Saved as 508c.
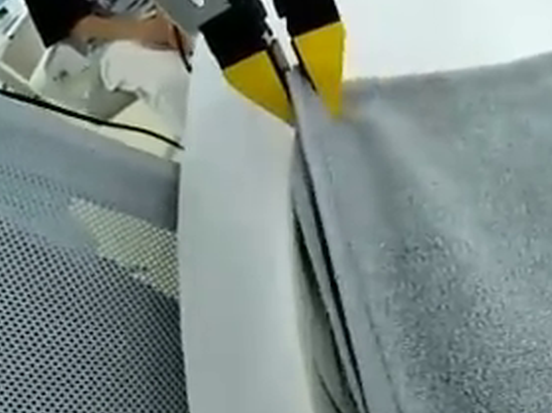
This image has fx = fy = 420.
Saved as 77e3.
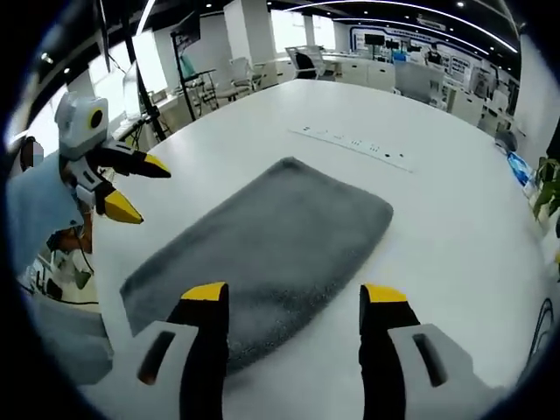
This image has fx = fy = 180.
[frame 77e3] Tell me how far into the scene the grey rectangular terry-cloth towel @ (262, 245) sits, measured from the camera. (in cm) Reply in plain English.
It's roughly 20.6cm from the lens.
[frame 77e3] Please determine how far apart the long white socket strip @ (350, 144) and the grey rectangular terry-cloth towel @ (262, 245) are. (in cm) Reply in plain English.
Approximately 26.7cm.
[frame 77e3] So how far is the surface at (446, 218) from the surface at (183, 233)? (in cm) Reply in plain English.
They're about 39.2cm apart.
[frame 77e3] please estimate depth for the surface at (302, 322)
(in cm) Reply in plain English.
Somewhere near 14.2cm.
